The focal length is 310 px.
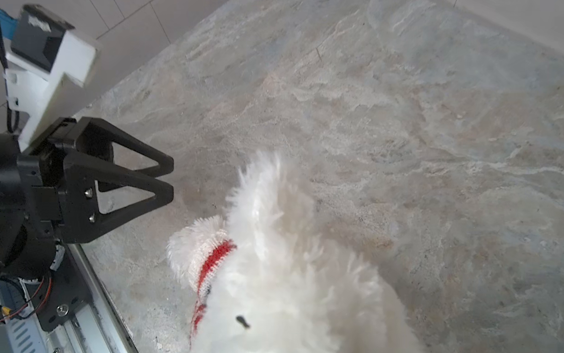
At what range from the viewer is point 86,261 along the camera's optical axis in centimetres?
44.5

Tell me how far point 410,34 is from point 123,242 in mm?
569

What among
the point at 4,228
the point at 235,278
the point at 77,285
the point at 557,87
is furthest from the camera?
the point at 557,87

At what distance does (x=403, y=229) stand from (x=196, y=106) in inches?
15.56

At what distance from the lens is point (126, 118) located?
1.892ft

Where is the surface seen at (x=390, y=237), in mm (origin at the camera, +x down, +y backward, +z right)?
(76, -395, 139)

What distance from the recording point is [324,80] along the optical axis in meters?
0.549

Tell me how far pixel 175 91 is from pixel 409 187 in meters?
0.437

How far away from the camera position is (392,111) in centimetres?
49.5

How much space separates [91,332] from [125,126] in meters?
0.333

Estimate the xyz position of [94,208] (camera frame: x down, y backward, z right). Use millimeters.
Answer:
(25, -240, -149)

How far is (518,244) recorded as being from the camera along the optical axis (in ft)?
1.210

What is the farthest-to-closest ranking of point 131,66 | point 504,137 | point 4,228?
point 131,66 > point 504,137 > point 4,228

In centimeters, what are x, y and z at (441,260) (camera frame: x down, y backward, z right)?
(9.9, -37.2, 19.4)

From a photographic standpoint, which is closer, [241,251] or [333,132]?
[241,251]

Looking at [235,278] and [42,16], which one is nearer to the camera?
[235,278]

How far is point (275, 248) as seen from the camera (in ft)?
0.346

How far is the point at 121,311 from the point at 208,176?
21.6 centimetres

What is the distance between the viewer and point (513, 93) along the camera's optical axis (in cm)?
47.9

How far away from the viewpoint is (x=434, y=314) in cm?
34.2

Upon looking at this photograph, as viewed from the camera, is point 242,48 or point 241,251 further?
point 242,48

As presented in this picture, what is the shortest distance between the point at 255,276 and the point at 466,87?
51.4 centimetres

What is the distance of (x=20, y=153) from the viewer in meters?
0.233
